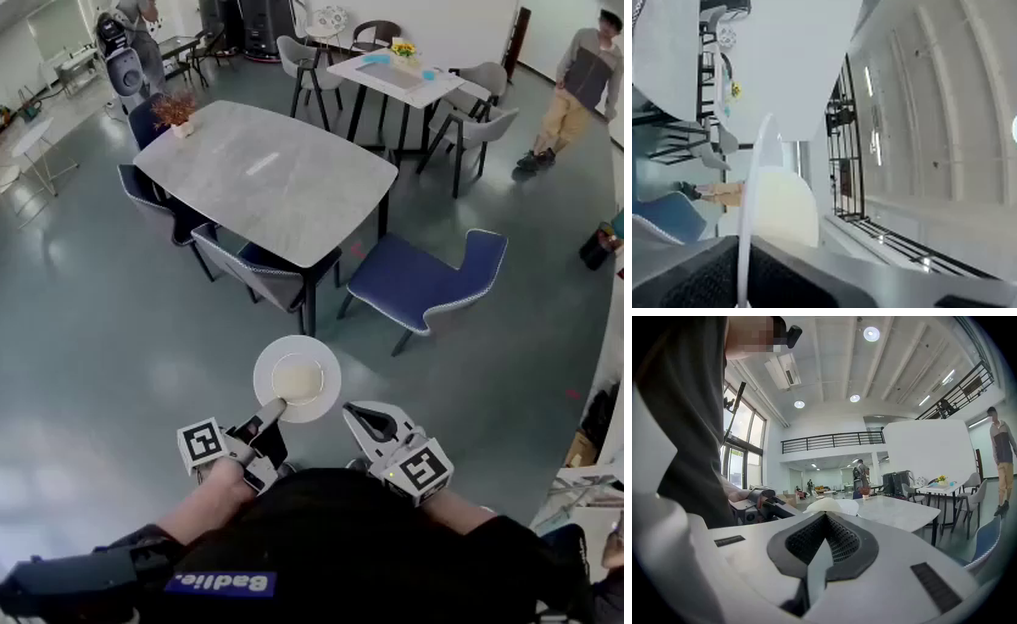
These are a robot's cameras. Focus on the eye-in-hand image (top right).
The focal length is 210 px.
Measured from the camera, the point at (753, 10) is 351.1 centimeters away.
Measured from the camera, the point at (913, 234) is 592.1 centimeters away.
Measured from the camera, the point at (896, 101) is 758.5 centimeters away.
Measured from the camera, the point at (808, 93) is 388.9 centimeters away.
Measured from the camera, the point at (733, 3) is 291.4 centimeters away.
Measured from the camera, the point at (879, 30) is 714.2 centimeters away.
